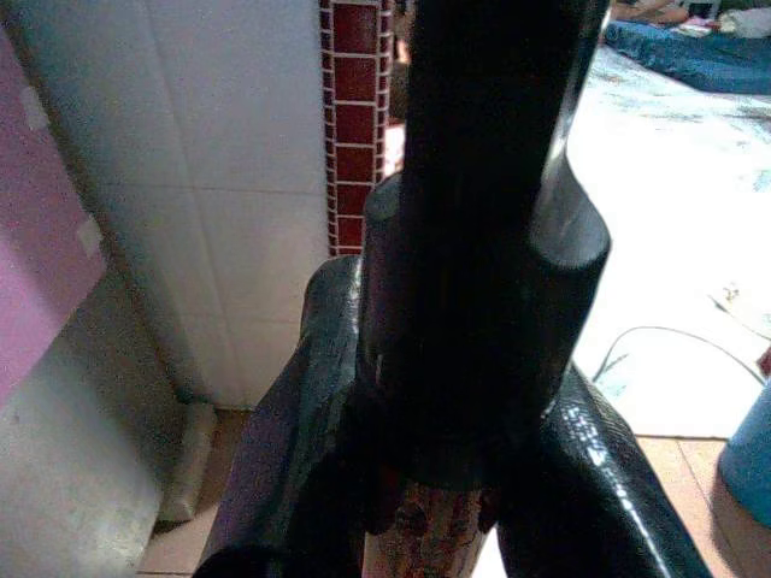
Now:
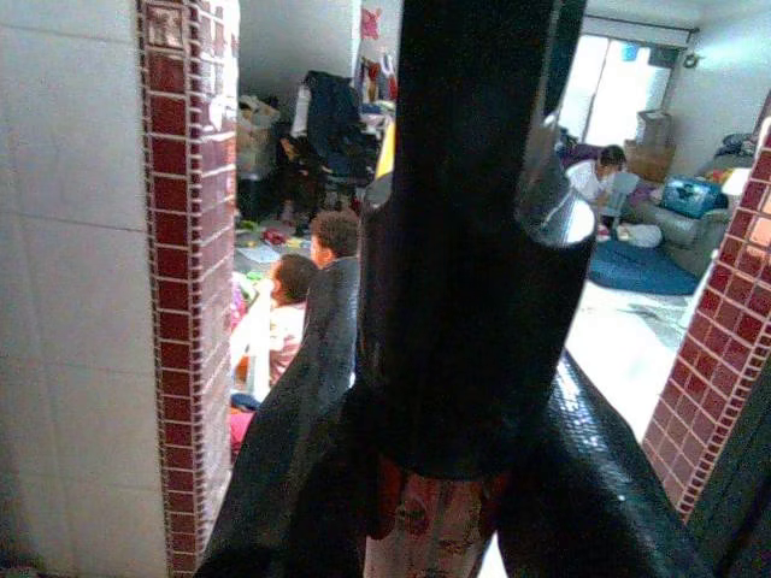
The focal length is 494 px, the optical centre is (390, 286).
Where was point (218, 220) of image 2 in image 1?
out of view
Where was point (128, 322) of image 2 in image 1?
[296, 120]
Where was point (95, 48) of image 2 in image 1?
out of view
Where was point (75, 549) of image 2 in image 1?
[243, 386]
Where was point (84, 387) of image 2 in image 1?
[243, 211]
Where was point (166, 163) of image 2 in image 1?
out of view
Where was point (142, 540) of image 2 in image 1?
hidden
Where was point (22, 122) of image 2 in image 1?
out of view
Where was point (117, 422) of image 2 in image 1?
[283, 250]
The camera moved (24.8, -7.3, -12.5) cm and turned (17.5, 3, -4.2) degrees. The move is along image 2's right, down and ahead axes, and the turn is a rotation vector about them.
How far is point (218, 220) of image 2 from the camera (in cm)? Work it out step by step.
In image 1: out of view, so can't triangulate
Estimated depth ≈ 70.7 cm
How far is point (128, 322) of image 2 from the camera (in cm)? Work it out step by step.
In image 1: (296, 120)
Lens distortion: small
Corrected for the turn = (296, 120) rotated by (-17.5, -3, 4.2) degrees = (281, 269)
Shift in x = 281 - 128 = 153 px
Pixels from centre = 281 - 390 = -109 px
Depth = (focal length * move right - pixels from centre * move ahead) / shift = (494 * 24.8 - (-109) * (-12.5)) / 153 = (12251.2 - 1362.5) / 153 = 10888.7 / 153 = 71.2 cm
